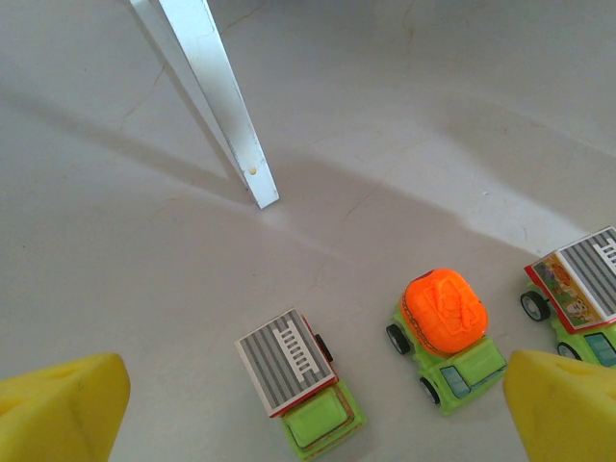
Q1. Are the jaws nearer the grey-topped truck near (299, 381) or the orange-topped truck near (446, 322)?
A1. grey-topped truck

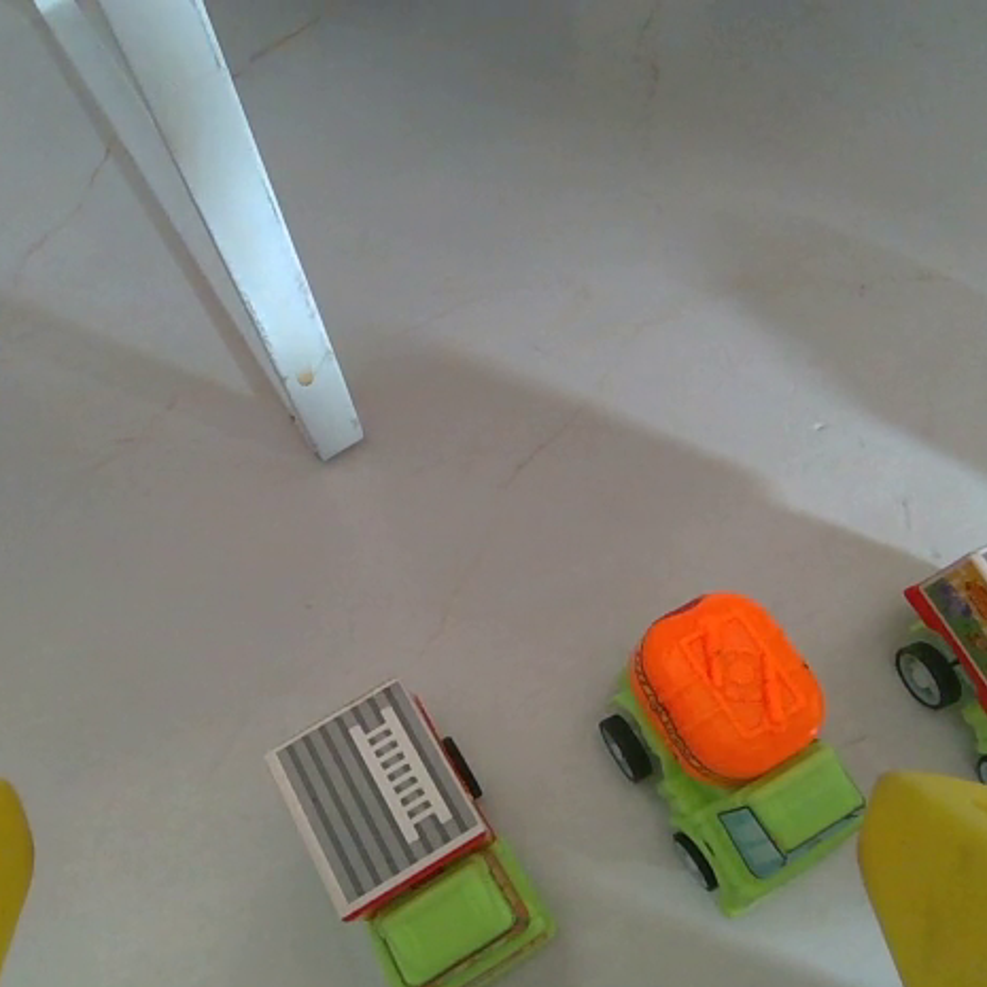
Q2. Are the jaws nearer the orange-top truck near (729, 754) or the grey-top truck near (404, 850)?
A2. grey-top truck

